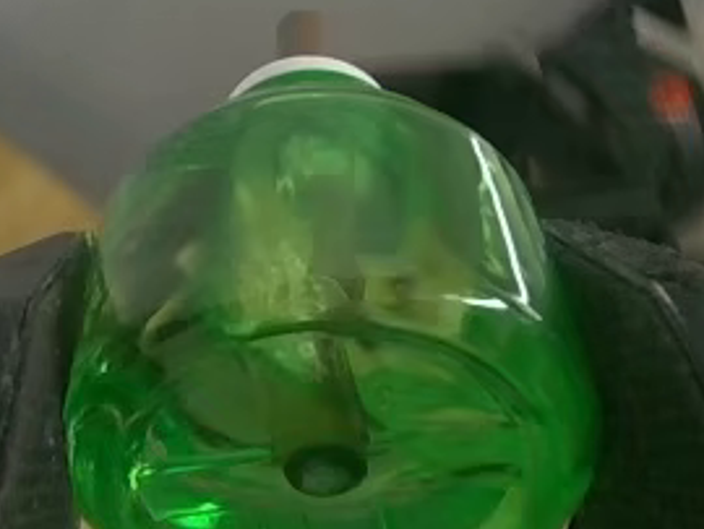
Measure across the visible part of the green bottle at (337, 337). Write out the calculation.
Physical size ≈ 4.0 cm
Edges: (82, 337), (574, 337)
Size in the image = 574 - 82 = 492 px
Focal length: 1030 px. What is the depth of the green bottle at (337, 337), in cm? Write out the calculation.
Distance from the camera = focal length · physical size / size in the image = 1030 · 4.0 / 492 = 8.4 cm
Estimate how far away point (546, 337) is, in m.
0.080
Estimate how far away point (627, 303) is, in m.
0.079
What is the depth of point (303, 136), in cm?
9.5
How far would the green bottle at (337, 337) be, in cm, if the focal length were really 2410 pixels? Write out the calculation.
Distance from the camera = focal length · physical size / size in the image = 2410 · 4.0 / 492 = 19.6 cm
